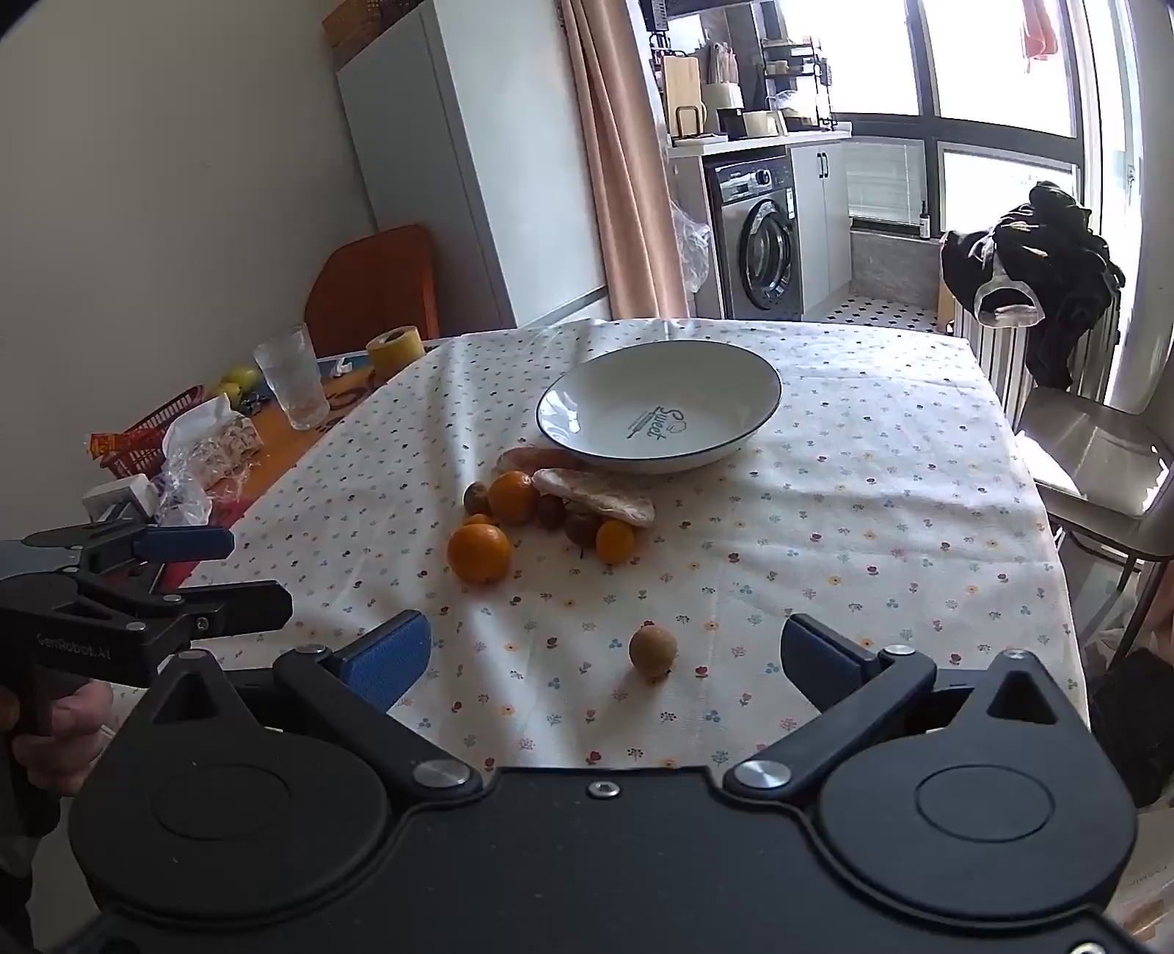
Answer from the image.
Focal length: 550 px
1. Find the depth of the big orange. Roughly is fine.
34 centimetres
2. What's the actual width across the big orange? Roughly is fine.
4 centimetres
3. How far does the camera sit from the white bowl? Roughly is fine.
48 centimetres
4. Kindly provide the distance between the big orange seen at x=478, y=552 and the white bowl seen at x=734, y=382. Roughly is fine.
27 centimetres
